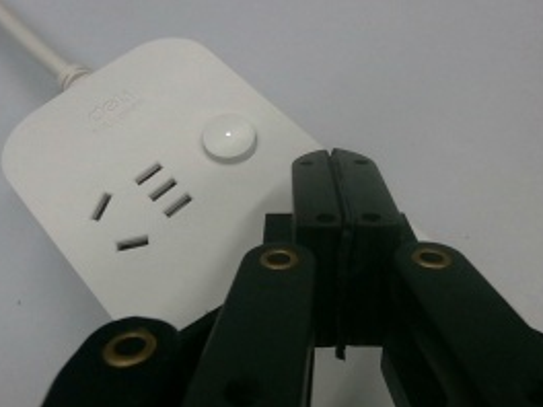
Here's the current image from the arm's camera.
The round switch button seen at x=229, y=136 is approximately 14 millimeters in width.
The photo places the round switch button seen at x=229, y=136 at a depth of 121 millimeters.
